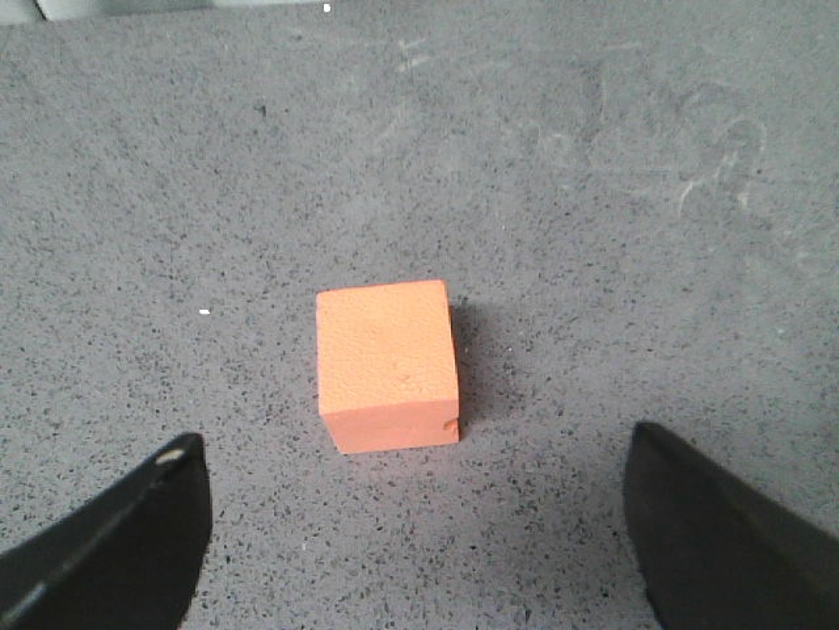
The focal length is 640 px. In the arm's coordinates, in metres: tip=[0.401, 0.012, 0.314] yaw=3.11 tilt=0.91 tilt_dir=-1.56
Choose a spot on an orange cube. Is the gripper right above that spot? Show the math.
Orange cube: at (386, 347)
Where the gripper would land: (460, 612)
Offset right in the image ≈ -0.026 m
Offset up in the image ≈ 0.097 m
Image right, in the arm's axes = (cos(yaw), sin(yaw)) = (cos(3.11), sin(3.11)) = (-1.000, 0.032)
Image up, in the arm's axes = (-sin(yaw), cos(yaw)) = (-0.032, -1.000)
Move = offset right × image right + offset up × image up = -0.026 × (-1.000, 0.032) + 0.097 × (-0.032, -1.000) = (0.023, -0.098) m
Target = tip + move = (0.401, 0.012) + (0.023, -0.098) = (0.424, -0.086) m
Length of the move = √(0.023² + (-0.098)²) = 0.101 m
Lined up (within 0.02 m)? 0.101 ≥ 0.02, so no
